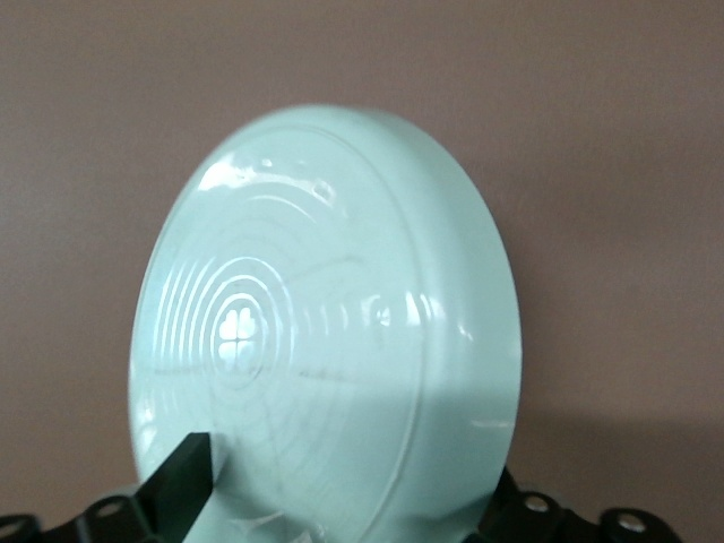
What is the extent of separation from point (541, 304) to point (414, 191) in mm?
104

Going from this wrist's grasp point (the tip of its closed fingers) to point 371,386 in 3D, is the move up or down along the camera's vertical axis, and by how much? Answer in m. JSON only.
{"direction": "up", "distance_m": 0.034}

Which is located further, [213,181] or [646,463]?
[646,463]

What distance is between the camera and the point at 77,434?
9.14 inches

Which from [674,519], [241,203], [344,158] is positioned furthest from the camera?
[674,519]

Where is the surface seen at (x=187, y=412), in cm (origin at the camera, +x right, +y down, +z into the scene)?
(-6.3, 4.8, 15.5)

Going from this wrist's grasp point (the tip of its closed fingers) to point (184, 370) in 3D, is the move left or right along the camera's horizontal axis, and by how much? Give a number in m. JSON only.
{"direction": "left", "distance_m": 0.054}

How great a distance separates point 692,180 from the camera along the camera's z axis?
177mm

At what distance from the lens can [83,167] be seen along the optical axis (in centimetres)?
24.0

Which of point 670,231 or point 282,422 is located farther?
point 670,231

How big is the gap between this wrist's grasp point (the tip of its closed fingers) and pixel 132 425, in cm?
8.3

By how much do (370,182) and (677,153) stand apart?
0.14m

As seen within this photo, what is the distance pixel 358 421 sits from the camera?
0.11 m

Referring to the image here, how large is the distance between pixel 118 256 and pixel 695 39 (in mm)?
287

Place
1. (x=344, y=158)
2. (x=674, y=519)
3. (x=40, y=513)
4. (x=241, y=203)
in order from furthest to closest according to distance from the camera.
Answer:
(x=40, y=513) → (x=674, y=519) → (x=241, y=203) → (x=344, y=158)

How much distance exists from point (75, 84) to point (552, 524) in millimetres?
300

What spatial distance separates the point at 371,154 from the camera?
0.12 meters

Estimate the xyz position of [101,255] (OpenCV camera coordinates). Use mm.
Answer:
(-143, -11, 235)

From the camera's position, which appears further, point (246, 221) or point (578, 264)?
point (578, 264)

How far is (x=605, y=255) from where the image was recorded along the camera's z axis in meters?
0.18

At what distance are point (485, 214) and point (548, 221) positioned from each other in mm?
83

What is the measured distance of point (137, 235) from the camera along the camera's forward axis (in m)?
0.23

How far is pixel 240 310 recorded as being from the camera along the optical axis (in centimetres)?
14.2

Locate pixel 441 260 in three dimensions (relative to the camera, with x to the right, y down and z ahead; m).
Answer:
(0.018, -0.004, 0.106)

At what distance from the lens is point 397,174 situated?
11.5 cm

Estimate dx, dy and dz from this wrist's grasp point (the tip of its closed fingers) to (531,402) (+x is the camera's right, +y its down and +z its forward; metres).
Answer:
(0.082, -0.008, 0.024)

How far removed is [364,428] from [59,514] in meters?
0.22
